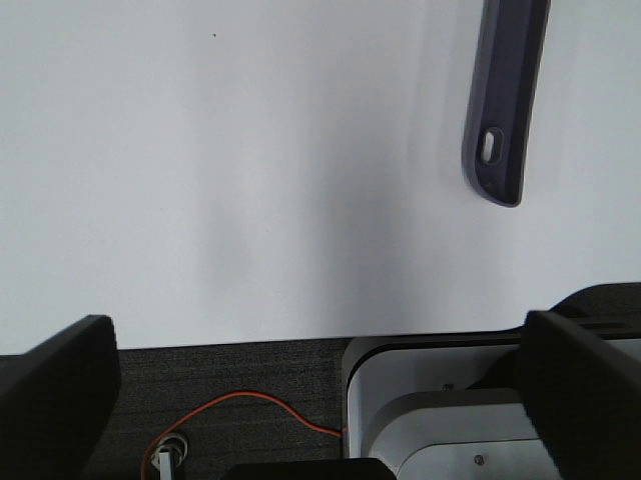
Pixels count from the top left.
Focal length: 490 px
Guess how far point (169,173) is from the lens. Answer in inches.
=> 11.5 inches
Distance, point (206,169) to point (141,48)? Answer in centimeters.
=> 7.7 centimeters
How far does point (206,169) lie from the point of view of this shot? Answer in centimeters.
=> 29.2 centimeters
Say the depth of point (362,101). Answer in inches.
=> 11.5 inches
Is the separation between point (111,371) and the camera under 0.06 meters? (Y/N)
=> N
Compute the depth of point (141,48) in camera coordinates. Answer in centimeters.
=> 28.5 centimeters
